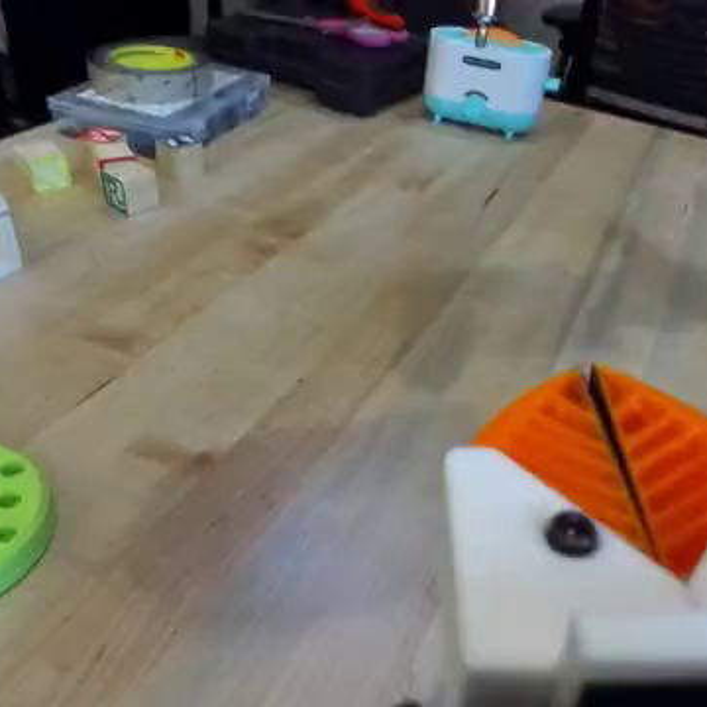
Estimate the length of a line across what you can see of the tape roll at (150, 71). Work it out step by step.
Actual span ≈ 11.0 cm
Opposite edges: (89, 71), (211, 71)
Apparent span = 211 - 89 = 122 px
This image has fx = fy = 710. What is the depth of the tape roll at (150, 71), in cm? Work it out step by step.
Distance = focal length * actual span / apparent span = 710 * 11.0 / 122 = 64.0 cm
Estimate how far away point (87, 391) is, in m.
0.41
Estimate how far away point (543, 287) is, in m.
0.56
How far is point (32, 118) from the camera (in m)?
2.48
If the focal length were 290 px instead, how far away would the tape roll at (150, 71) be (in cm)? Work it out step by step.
Distance = focal length * actual span / apparent span = 290 * 11.0 / 122 = 26.1 cm
